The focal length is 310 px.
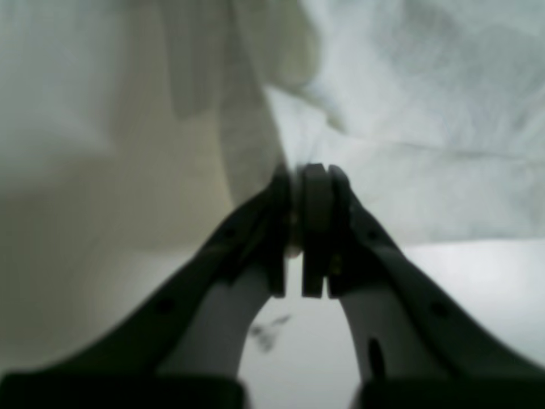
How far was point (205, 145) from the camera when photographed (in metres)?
0.13

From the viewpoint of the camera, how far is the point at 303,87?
13.5 cm

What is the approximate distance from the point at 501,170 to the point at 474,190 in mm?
22

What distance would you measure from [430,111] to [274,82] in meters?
0.09

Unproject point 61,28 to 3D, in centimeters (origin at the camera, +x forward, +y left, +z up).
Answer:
(12.4, 7.9, 6.7)

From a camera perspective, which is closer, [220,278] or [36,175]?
[220,278]

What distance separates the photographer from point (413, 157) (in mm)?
153

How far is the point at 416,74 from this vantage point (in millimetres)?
152

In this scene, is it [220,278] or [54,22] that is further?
[54,22]

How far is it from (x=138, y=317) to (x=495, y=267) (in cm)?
19.0

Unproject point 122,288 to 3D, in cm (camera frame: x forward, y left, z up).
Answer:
(12.7, 5.8, -3.3)

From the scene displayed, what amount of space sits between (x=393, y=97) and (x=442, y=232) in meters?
0.08

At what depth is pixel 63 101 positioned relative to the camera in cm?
12.5

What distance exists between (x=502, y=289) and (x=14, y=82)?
25.4 centimetres

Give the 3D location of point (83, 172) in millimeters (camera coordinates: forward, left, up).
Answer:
(126, 72, 12)

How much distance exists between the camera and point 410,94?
0.499 feet

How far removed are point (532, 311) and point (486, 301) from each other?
0.04m

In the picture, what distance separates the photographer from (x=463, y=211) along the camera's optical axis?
16.2cm

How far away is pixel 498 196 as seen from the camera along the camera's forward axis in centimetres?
16.5

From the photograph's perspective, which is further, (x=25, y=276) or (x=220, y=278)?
(x=25, y=276)

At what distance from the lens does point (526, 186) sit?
0.552 feet
